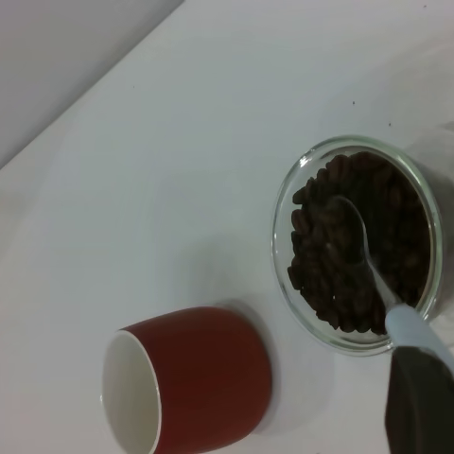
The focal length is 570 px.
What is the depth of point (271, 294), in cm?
38.2
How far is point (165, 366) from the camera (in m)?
0.335
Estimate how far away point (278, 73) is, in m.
0.374
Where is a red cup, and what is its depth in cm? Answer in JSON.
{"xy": [186, 385], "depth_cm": 33.6}
